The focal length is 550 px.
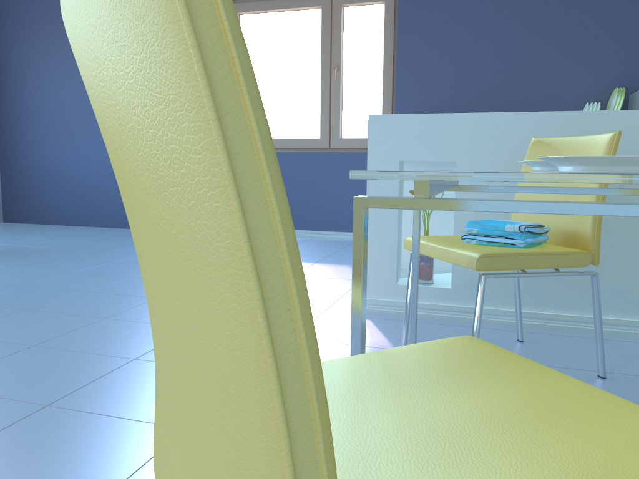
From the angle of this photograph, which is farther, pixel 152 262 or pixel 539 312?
pixel 539 312

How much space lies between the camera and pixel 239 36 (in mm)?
197

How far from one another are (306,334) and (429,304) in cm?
203

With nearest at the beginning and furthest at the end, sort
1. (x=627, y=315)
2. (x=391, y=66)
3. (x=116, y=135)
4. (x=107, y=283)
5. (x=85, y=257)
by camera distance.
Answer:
(x=116, y=135)
(x=627, y=315)
(x=107, y=283)
(x=85, y=257)
(x=391, y=66)

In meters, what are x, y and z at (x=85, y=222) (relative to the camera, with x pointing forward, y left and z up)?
(5.30, 2.24, 0.16)

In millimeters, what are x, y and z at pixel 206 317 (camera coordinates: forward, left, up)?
(245, 50, -35)

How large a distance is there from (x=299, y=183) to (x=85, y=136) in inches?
85.4

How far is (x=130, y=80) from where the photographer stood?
23cm

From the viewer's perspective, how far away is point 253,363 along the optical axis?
0.72ft

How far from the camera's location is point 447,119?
6.85 feet

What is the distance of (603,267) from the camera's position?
199 centimetres

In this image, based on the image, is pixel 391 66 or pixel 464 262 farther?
pixel 391 66

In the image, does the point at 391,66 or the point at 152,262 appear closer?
the point at 152,262

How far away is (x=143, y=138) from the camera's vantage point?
24 centimetres

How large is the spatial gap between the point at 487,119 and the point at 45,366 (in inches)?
66.8

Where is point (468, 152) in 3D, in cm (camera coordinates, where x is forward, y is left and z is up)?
(208, -56, 33)

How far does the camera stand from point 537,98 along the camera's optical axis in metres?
4.00

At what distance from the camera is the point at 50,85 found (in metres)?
5.23

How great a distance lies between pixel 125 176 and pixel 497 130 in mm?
1927

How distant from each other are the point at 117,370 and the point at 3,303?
42.4 inches

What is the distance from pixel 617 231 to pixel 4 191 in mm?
5561

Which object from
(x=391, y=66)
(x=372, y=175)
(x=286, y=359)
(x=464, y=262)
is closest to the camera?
(x=286, y=359)

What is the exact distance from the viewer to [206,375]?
0.87ft
